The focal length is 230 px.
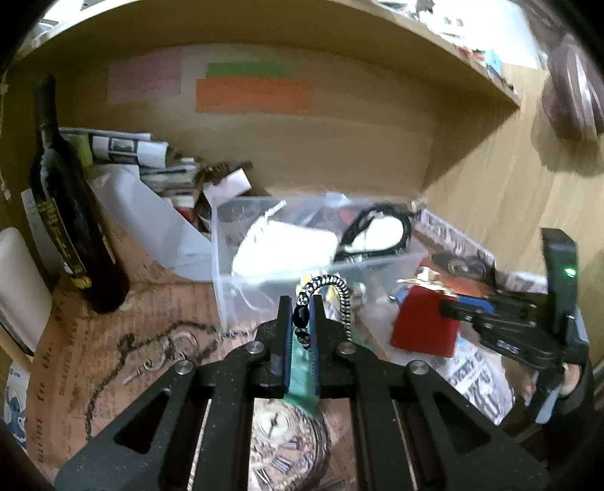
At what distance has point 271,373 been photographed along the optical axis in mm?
69

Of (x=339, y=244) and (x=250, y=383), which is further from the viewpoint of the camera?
(x=339, y=244)

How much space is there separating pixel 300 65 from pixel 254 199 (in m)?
0.252

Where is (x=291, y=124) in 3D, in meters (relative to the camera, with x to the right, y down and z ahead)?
(-0.019, -0.213, 0.375)

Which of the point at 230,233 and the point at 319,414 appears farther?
the point at 230,233

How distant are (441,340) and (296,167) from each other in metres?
0.371

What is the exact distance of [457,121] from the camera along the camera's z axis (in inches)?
14.65

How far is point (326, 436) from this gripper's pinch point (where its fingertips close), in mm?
122

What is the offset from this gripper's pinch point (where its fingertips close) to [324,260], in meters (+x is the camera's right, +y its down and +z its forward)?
(0.025, -0.016, 0.129)

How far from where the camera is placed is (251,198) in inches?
12.36

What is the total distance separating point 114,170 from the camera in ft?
0.675

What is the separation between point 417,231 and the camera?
0.462 meters

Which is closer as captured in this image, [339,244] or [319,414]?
[319,414]

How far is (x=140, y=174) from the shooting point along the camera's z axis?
0.236 m

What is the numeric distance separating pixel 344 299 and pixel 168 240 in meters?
0.245

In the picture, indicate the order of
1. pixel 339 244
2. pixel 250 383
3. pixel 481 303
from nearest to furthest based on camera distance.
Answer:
1. pixel 250 383
2. pixel 481 303
3. pixel 339 244

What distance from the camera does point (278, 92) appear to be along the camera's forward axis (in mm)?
335

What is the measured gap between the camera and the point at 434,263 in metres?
0.372

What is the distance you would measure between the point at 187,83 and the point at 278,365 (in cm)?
41.0

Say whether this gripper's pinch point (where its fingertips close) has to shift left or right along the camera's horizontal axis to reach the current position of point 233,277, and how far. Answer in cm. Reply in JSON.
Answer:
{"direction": "left", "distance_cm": 5.6}

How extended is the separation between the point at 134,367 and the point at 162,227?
0.178 metres

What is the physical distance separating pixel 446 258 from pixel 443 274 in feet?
0.207

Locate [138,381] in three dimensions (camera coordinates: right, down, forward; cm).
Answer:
(-15.1, 12.7, 14.7)

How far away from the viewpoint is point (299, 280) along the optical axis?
0.210m

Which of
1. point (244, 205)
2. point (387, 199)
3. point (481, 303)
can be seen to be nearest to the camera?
point (481, 303)

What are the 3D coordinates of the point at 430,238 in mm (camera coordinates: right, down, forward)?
(280, -12, 449)

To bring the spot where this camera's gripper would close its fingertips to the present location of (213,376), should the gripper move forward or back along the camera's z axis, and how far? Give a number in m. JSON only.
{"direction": "back", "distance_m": 0.065}
